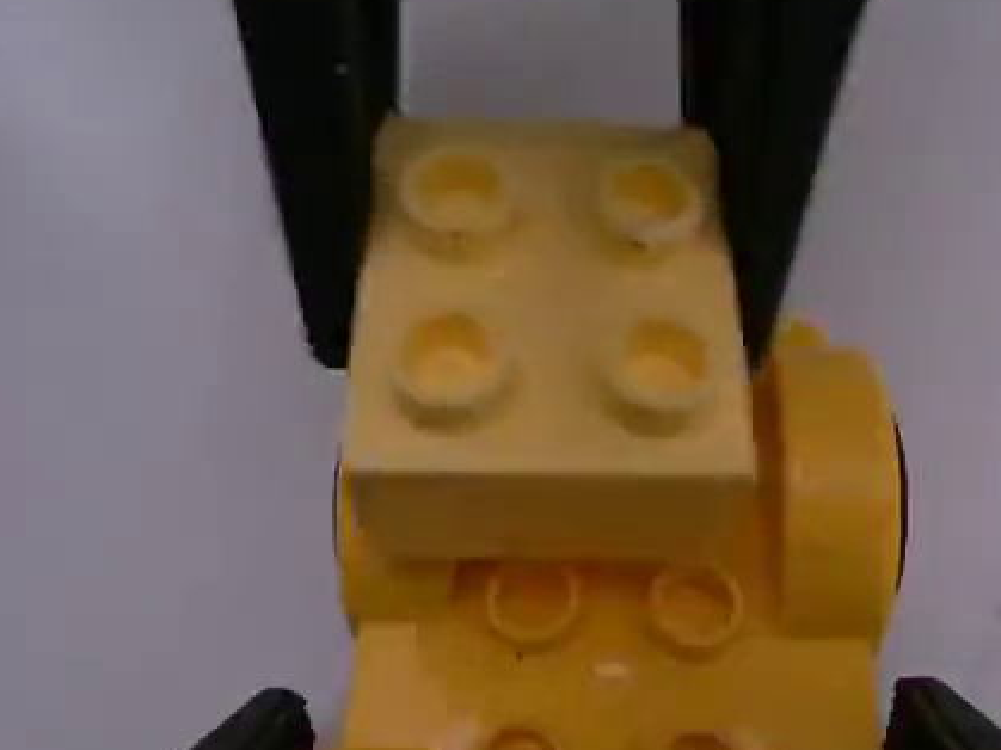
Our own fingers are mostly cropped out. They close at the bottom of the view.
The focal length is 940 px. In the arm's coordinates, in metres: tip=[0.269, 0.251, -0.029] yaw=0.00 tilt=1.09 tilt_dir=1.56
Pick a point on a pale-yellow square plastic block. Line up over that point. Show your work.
Pale-yellow square plastic block: pixel (548, 366)
Where the gripper would land: (609, 739)
Gap right in the image ≈ -0.005 m
Gap up in the image ≈ 0.018 m
Image right, in the arm's axes = (cos(yaw), sin(yaw)) = (cos(0.00), sin(0.00)) = (1.000, 0.000)
Image up, in the arm's axes = (-sin(yaw), cos(yaw)) = (0.000, 1.000)
Move = gap right × image right + gap up × image up = -0.005 × (1.000, 0.000) + 0.018 × (0.000, 1.000) = (-0.005, 0.018) m
New position = tip + move = (0.269, 0.251) + (-0.005, 0.018) = (0.264, 0.269) m
Length of the move = √((-0.005)² + 0.018²) = 0.019 m
Already lined up (within 0.02 m)? 0.019 < 0.02, so yes
